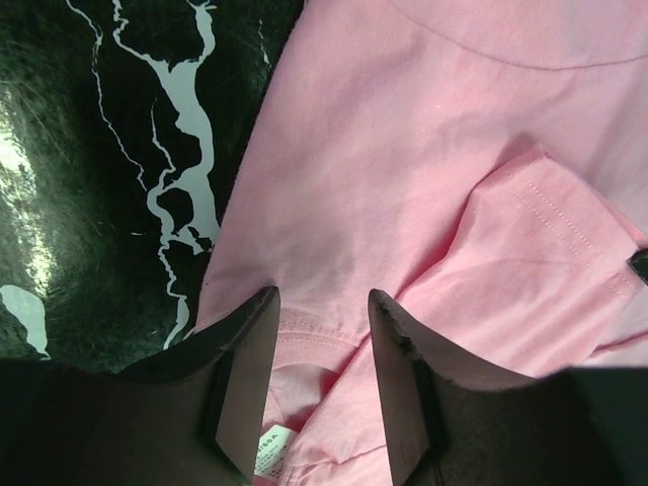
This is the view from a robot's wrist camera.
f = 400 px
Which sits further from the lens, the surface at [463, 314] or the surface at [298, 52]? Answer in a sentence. The surface at [463, 314] is farther.
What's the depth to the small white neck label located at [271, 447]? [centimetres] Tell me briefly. Approximately 18.6 cm.
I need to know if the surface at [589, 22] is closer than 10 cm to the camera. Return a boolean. false
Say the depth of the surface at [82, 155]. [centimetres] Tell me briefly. 10.3 cm or so.
